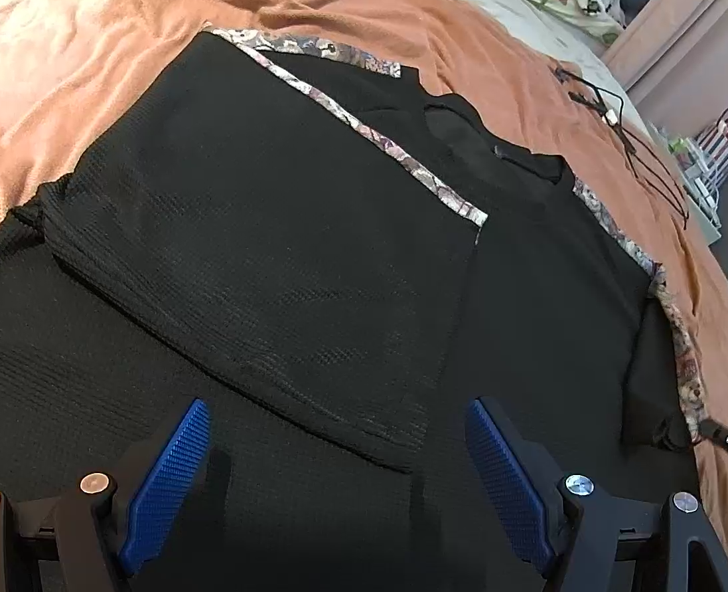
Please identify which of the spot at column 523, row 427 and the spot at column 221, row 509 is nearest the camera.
The spot at column 221, row 509

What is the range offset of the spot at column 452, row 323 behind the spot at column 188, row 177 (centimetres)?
About 4.1 cm

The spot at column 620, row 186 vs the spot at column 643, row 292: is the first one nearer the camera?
No

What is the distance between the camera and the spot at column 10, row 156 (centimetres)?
About 14.6 cm

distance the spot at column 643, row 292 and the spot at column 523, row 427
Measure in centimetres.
About 26.5 cm

